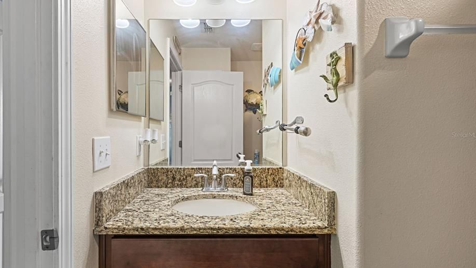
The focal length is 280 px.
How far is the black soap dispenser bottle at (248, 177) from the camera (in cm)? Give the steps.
Edge pixels: (248, 160), (248, 195)
Physical span: about 18.5 cm
Span in pixels = 195 - 160 = 35 px
Distance = focal length * physical span / span in pixels = 280 * 18.5 / 35 = 148.0 cm
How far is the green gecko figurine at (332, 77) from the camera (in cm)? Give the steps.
Edge pixels: (332, 51), (331, 102)
Physical span: about 16.5 cm
Span in pixels = sqrt((332 - 331)^2 + (102 - 51)^2) = 51 px
Distance = focal length * physical span / span in pixels = 280 * 16.5 / 51 = 90.6 cm
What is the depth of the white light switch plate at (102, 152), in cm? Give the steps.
Edge pixels: (101, 136), (101, 169)
Physical span: about 12.3 cm
Span in pixels = 169 - 136 = 33 px
Distance = focal length * physical span / span in pixels = 280 * 12.3 / 33 = 104.4 cm
